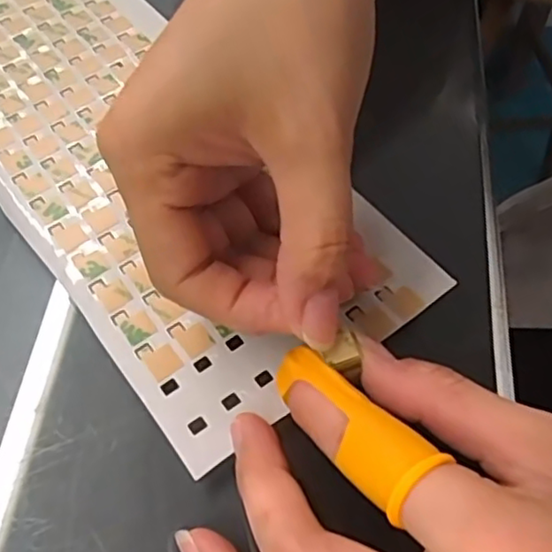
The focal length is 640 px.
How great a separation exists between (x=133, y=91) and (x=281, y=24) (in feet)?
0.130

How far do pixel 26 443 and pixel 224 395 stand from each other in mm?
702

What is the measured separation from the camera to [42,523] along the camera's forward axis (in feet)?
2.554

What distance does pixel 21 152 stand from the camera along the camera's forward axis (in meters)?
0.234

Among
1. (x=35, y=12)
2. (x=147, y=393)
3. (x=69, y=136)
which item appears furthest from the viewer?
(x=35, y=12)

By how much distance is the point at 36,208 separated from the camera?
221 millimetres

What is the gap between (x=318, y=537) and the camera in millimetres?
140

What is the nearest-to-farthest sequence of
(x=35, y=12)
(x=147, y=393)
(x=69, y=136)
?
(x=147, y=393), (x=69, y=136), (x=35, y=12)

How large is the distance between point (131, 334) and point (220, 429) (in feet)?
0.137

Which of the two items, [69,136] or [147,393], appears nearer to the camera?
[147,393]

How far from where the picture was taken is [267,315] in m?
0.171

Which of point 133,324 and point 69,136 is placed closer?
point 133,324

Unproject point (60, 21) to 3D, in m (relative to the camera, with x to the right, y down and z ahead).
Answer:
(-0.098, -0.114, 0.276)

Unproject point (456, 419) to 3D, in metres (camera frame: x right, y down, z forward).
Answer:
(0.044, 0.036, 0.165)

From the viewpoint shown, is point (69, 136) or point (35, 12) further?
point (35, 12)

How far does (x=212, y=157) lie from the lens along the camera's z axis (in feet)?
0.524

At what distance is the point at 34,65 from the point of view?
0.259 meters

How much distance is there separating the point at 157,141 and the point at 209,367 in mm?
72

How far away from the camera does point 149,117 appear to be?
0.498ft

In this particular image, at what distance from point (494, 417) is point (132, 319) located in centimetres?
10.7

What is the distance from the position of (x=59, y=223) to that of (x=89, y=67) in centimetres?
8.1

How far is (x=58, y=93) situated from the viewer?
9.93 inches

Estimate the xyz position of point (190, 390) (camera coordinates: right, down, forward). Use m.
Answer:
(-0.026, 0.034, 0.188)
